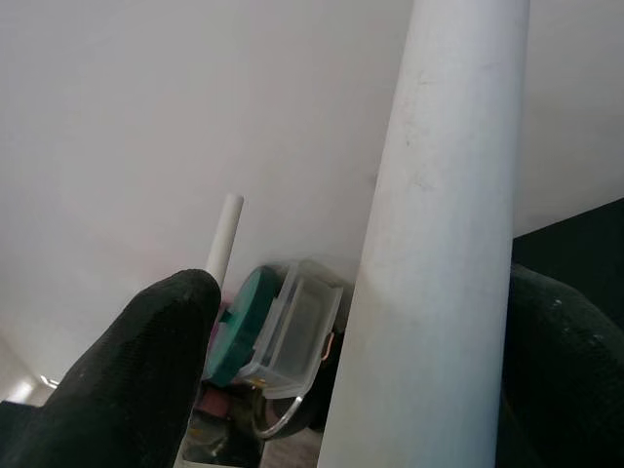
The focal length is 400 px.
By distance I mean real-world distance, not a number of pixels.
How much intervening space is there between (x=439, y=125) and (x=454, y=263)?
0.03 metres

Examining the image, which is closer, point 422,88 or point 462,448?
point 462,448

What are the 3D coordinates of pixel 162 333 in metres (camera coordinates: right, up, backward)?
(-0.028, -0.017, -0.071)

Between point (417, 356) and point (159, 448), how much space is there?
47mm

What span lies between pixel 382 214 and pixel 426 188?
0.43 inches

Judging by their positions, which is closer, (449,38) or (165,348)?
(165,348)

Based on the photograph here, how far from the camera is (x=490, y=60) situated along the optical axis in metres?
0.10

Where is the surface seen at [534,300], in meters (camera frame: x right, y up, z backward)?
(0.039, -0.012, -0.074)

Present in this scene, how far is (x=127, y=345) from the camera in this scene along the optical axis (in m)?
0.07

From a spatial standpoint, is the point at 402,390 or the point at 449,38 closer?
the point at 402,390

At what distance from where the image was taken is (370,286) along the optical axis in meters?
0.08

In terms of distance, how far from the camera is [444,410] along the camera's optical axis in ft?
0.23

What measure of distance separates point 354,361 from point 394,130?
56 millimetres

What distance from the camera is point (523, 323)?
0.07 m

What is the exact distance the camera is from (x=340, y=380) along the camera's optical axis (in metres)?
0.08

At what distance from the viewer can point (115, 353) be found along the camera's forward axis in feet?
0.21

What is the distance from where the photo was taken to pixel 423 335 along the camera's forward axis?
0.07 meters

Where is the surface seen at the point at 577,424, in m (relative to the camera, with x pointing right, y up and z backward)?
(0.040, -0.030, -0.064)

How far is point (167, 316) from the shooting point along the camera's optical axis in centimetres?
7.4

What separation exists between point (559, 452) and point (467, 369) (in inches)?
0.75
